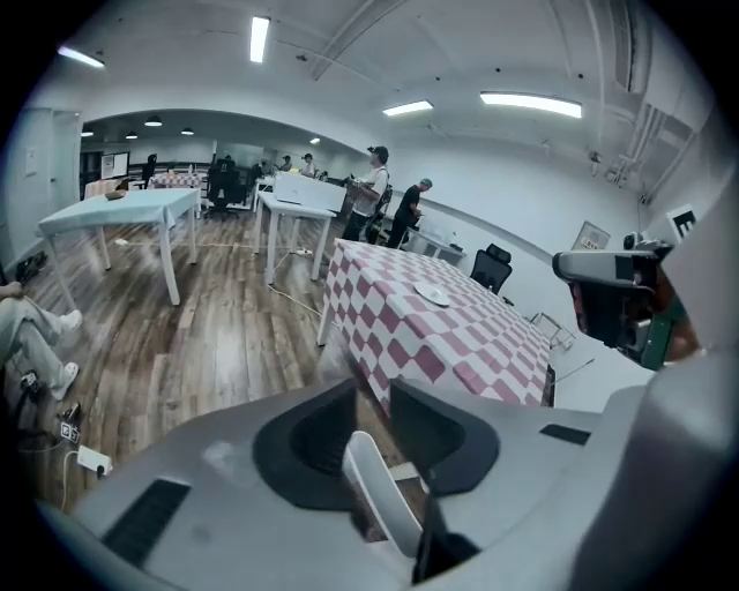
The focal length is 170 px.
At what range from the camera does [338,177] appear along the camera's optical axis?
508.4cm

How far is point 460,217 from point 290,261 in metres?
3.27

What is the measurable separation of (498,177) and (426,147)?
215.1 cm

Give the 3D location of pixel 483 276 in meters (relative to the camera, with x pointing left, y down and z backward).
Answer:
(-1.416, -0.251, -2.058)

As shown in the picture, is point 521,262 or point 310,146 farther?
point 310,146

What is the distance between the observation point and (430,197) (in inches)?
144.41

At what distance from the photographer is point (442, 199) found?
11.224ft

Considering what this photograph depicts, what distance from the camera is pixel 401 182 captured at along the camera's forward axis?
14.060 feet

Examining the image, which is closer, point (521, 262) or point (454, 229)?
point (521, 262)

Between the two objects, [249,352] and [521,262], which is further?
[521,262]

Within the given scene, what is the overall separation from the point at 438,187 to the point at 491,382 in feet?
13.97

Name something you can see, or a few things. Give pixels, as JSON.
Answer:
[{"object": "dustpan", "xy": [381, 495]}]

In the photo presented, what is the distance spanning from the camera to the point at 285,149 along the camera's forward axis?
362.6cm

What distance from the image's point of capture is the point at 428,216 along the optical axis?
3.83 m

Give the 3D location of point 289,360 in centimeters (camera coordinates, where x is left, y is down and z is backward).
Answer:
(53.4, 41.1, -100.9)

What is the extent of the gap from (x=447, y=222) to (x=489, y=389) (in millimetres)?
3856

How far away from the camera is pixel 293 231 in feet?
7.09

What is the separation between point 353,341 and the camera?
2.351 ft
